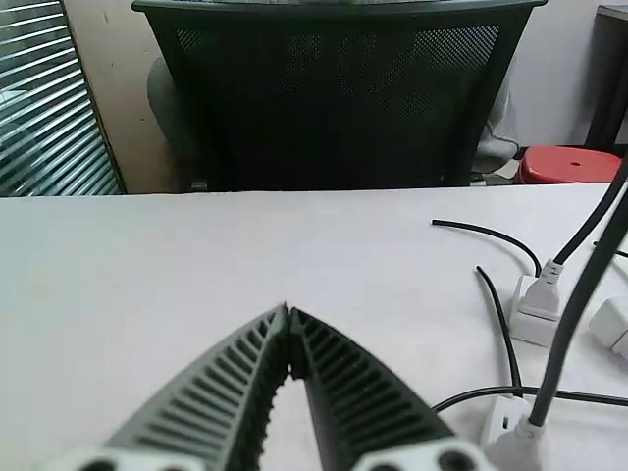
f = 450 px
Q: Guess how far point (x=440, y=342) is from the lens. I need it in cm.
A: 26.2cm
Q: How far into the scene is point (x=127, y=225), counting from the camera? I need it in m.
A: 0.364m
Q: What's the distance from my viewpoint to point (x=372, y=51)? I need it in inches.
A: 19.2in
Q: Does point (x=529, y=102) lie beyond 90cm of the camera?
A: Yes
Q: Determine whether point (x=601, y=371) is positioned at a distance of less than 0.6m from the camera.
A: Yes
